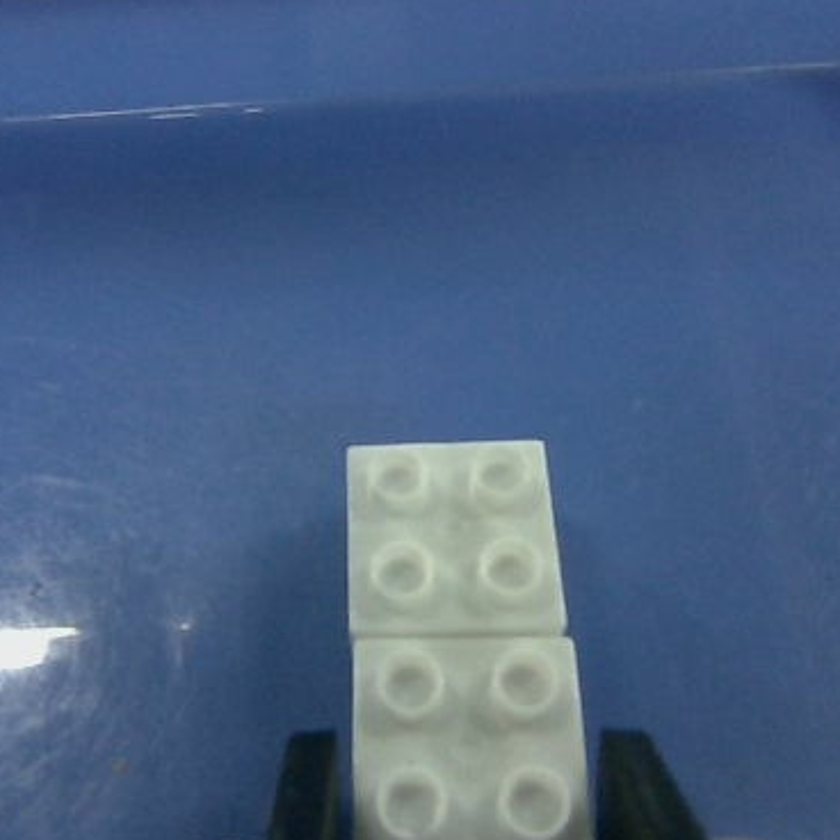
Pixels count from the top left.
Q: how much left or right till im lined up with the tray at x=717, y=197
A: Estimate: 2.3 inches to the right.
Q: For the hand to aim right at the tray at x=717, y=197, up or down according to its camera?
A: Up, as the camera sees it.
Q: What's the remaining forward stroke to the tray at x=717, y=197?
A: The tray at x=717, y=197 is 3.1 inches ahead.
